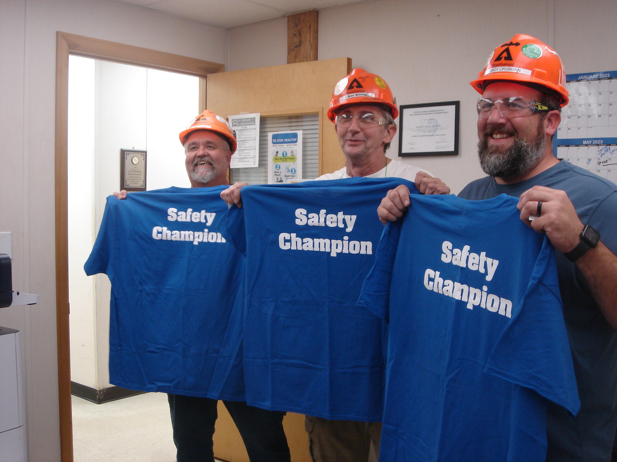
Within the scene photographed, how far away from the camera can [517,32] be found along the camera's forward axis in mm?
2330

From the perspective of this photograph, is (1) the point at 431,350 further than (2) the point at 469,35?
No

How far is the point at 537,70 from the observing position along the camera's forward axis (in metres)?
1.29

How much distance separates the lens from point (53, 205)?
2.66m

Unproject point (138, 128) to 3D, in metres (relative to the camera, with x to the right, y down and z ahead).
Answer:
(-1.38, -0.83, 3.99)

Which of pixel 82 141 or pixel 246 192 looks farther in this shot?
pixel 82 141

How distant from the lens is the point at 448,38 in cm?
253

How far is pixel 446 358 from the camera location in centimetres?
122

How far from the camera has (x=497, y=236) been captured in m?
1.12

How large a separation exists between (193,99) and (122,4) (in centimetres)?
162

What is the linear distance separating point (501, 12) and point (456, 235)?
5.44 feet

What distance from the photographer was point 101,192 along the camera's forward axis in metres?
3.77

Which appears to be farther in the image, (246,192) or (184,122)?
(184,122)

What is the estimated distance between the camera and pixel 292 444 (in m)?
2.71

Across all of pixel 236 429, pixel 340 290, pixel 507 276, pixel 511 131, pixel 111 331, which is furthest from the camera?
pixel 236 429

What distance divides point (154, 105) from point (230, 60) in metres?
1.04

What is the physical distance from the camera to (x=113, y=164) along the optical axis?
3.83 metres

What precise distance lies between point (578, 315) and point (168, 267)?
1.38 metres

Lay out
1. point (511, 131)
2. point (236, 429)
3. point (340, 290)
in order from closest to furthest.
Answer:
1. point (511, 131)
2. point (340, 290)
3. point (236, 429)

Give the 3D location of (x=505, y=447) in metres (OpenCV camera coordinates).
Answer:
(0.44, 0.48, 1.09)

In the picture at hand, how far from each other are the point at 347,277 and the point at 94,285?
278 cm

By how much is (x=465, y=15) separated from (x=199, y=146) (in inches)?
58.3

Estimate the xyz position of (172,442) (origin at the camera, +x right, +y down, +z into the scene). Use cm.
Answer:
(-89, 138, 321)
